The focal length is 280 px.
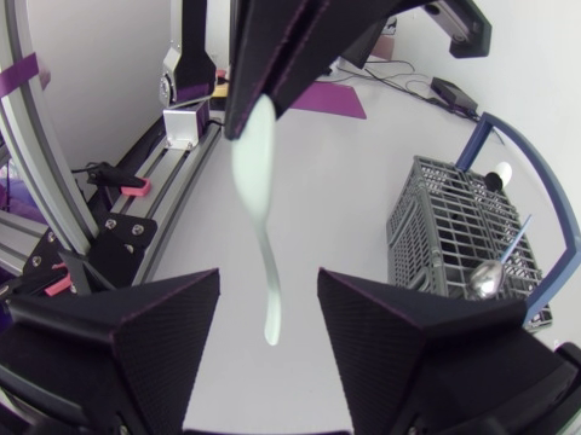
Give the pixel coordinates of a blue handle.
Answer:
[561, 213]

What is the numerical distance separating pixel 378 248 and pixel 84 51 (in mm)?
1565

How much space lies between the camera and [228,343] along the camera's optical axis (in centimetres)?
25.1

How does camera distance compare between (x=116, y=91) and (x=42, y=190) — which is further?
(x=116, y=91)

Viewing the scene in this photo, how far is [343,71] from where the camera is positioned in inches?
36.77

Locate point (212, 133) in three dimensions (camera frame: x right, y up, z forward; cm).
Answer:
(-13.7, 14.8, 45.6)

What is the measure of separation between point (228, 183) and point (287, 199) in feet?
0.317

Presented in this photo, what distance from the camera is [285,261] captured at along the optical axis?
1.085 feet

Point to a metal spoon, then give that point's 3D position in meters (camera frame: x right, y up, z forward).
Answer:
(490,277), at (0.156, -0.048, 0.169)

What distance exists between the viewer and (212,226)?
35.5 cm

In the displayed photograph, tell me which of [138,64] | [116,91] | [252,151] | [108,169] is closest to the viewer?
[252,151]

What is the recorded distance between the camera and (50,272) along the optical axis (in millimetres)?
200

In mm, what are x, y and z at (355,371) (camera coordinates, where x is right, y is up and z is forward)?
(22, -52, 80)

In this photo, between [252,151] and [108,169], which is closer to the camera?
[252,151]

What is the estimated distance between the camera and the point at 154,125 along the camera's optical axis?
189.8 centimetres

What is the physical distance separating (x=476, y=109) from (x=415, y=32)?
0.994 m

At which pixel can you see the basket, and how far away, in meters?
(459, 230), 0.235 meters

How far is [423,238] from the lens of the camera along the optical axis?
10.25 inches

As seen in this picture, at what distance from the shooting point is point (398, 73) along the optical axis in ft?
3.592

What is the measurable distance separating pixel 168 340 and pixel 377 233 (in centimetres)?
34.8
